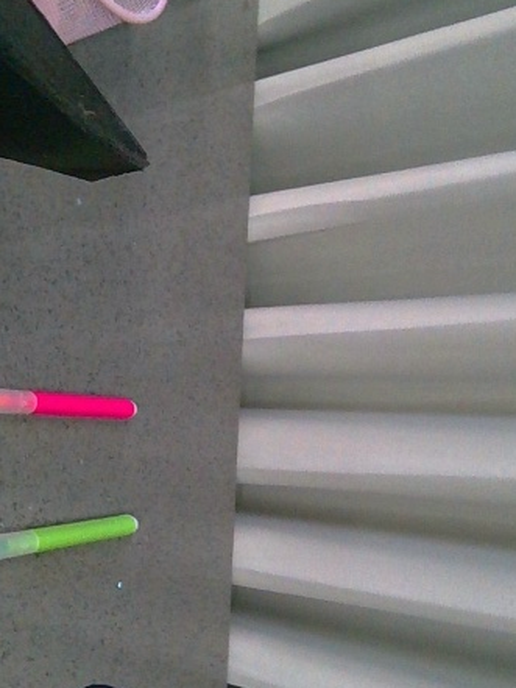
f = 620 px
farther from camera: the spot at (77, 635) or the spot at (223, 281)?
The spot at (223, 281).

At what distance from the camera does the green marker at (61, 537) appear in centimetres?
Around 41.8cm.

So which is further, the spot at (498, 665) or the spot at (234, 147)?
The spot at (234, 147).

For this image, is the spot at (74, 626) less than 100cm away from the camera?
Yes.

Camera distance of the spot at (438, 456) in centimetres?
Around 54.4cm.

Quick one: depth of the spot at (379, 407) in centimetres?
Around 61.4cm.

